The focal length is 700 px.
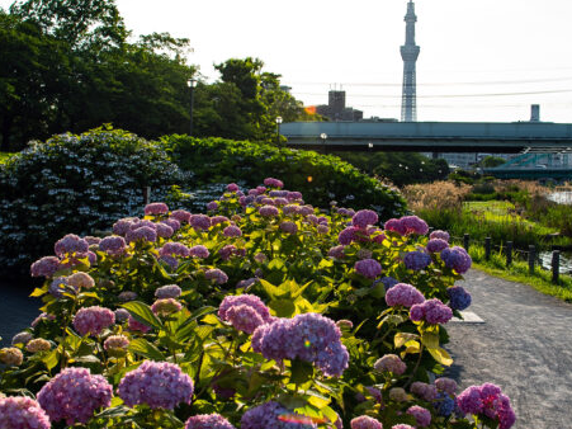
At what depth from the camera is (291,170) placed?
14.7m

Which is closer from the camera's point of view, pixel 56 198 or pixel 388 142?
pixel 56 198

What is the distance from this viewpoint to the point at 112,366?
9.13ft

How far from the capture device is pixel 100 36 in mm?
51979

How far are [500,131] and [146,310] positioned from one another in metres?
62.1

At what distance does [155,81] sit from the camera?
5074cm

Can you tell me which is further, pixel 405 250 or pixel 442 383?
pixel 405 250

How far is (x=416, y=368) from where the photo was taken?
4.32 m

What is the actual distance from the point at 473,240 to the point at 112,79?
101 ft

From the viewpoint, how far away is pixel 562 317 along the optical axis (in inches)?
491

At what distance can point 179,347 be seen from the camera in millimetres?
2671

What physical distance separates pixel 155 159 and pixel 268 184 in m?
6.00

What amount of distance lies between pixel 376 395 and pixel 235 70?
214ft

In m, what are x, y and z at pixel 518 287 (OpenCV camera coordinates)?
(5.39, 1.69, 16.08)

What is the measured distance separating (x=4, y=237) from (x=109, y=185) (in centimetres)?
202

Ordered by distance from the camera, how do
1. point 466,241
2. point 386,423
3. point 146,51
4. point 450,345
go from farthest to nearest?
point 146,51, point 466,241, point 450,345, point 386,423

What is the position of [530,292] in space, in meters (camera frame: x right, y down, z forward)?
(5.45, 1.73, 15.42)

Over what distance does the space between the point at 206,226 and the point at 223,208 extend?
8.27 ft

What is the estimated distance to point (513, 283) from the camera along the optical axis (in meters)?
16.7

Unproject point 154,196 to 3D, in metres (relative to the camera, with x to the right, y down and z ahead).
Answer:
(-2.48, -0.35, 13.22)

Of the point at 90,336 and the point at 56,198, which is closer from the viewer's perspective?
the point at 90,336

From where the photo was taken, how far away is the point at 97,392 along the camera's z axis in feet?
6.53

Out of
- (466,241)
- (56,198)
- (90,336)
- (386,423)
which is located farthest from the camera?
(466,241)
